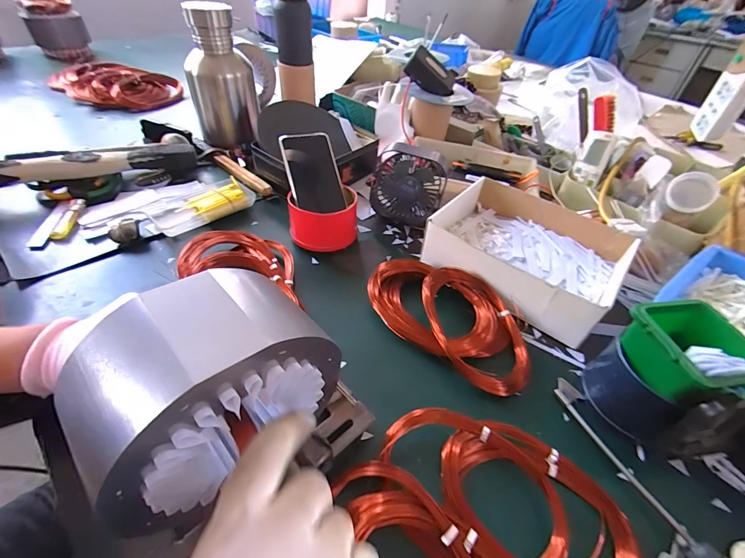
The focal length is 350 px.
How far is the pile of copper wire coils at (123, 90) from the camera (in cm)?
87.9
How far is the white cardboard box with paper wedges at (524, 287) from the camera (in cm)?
50.6
